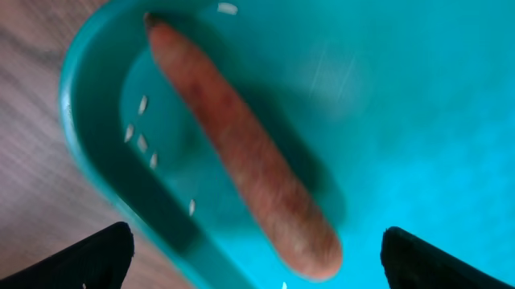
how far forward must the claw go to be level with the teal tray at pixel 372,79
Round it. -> That'd be 0.04 meters.
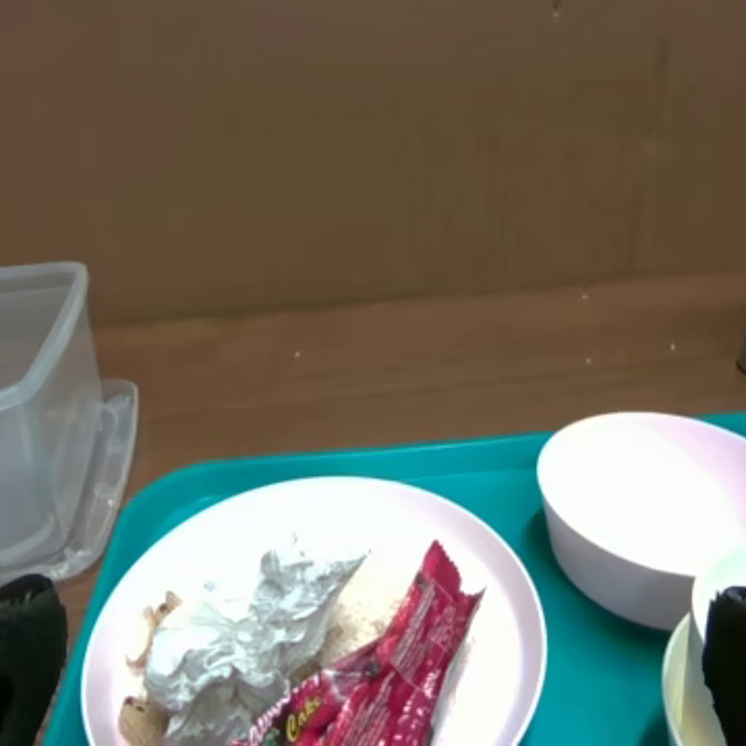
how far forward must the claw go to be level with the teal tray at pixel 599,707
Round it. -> That'd be 0.11 meters.
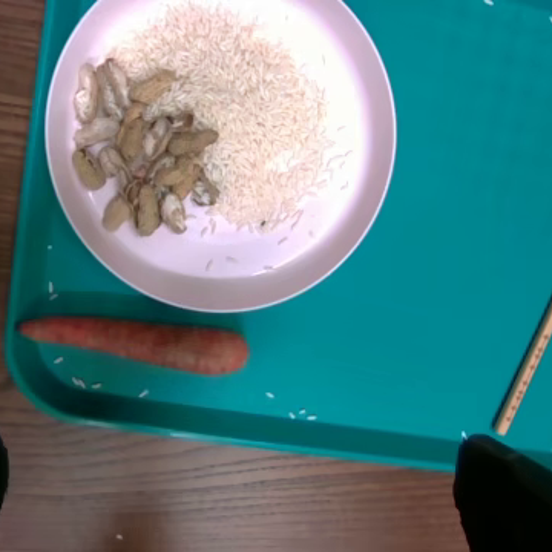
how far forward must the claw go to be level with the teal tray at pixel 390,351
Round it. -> That'd be 0.19 meters.
